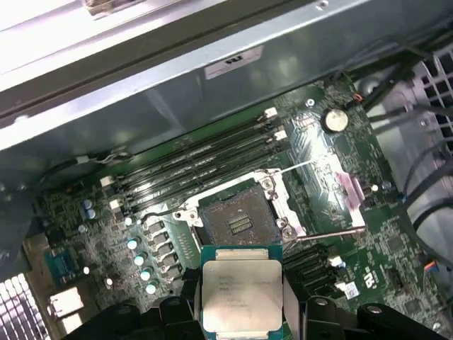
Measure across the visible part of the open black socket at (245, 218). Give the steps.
Real size ≈ 7.0 cm
Edge pixels: (199, 237), (273, 208)
Apparent size = √((273 - 199)² + (237 - 208)²) = 79 px
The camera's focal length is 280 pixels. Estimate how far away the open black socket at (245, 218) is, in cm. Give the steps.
Distance from the camera = focal length × real size / apparent size = 280 × 7.0 / 79 = 24.8 cm
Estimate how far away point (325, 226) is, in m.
0.251
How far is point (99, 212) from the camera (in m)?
0.247
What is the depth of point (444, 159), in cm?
26.6
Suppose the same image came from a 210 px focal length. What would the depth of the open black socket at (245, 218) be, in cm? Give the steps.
Distance from the camera = focal length × real size / apparent size = 210 × 7.0 / 79 = 18.6 cm
